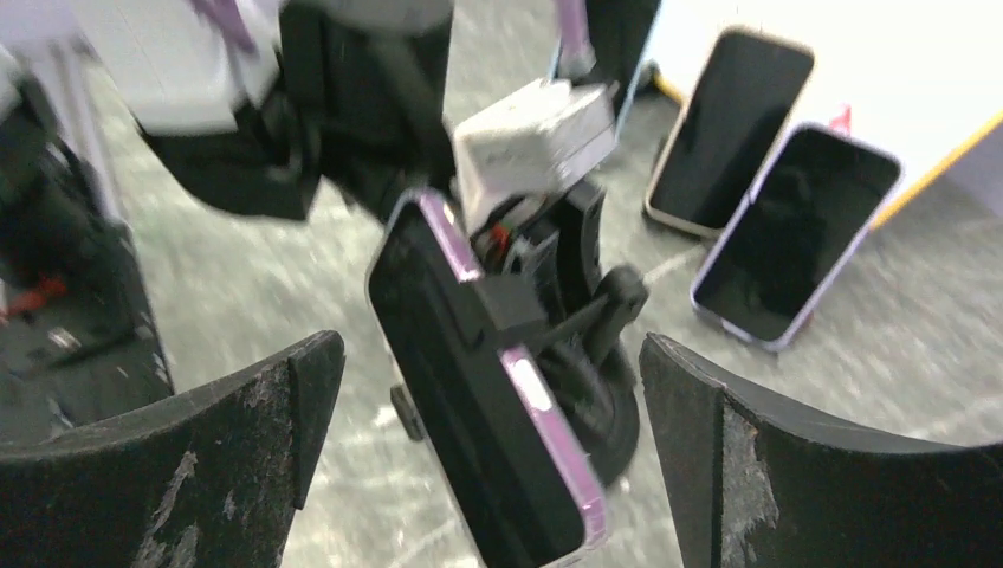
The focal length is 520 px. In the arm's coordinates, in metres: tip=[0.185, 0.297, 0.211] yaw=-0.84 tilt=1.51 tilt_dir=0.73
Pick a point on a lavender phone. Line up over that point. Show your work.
Lavender phone: pixel (517, 470)
Where the gripper would land: (486, 399)
Error right in the image ~ 0.011 m
Error up in the image ~ -0.022 m
Image right, in the arm's axes = (cos(yaw), sin(yaw)) = (cos(-0.84), sin(-0.84)) = (0.667, -0.745)
Image up, in the arm's axes = (-sin(yaw), cos(yaw)) = (0.745, 0.667)
Move = error right * image right + error up * image up = 0.011 * (0.667, -0.745) + (-0.022) * (0.745, 0.667) = (-0.009, -0.023) m
Goal = tip + move = (0.185, 0.297) + (-0.009, -0.023) = (0.176, 0.274) m
Length of the move = sqrt((-0.009)**2 + (-0.023)**2) = 0.025 m
Lined up already (within 0.02 m)? 0.025 >= 0.02, so no
